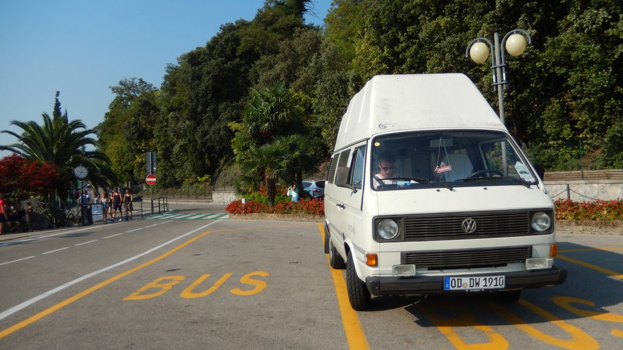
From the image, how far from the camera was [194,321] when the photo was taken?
5629mm

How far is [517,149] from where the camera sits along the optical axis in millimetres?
5719

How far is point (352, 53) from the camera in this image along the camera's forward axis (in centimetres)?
4641

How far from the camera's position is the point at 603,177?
17656 millimetres

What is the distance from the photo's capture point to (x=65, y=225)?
85.6ft

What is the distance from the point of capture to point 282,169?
22.5 metres

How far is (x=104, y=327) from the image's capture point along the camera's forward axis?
17.9ft

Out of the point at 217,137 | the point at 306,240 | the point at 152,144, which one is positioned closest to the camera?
the point at 306,240

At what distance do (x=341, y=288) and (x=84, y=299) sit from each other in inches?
149

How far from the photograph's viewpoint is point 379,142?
579 cm

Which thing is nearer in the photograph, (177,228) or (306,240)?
(306,240)

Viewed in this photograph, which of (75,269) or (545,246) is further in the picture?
(75,269)

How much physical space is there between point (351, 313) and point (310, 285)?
1.77m

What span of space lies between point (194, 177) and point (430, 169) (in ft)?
194

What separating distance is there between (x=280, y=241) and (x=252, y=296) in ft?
21.3

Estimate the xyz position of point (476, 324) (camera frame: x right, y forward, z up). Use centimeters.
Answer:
(178, 513, -162)

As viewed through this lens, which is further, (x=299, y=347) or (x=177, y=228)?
(x=177, y=228)

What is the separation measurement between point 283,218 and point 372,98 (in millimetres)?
15708

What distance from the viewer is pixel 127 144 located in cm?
7512

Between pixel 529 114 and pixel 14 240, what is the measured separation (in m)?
25.4

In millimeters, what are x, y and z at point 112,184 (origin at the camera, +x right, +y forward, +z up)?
(-13871, 33094, -658)

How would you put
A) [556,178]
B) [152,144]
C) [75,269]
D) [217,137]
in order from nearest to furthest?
1. [75,269]
2. [556,178]
3. [217,137]
4. [152,144]

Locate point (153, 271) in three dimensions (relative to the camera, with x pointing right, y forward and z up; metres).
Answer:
(-3.04, 9.12, -1.87)
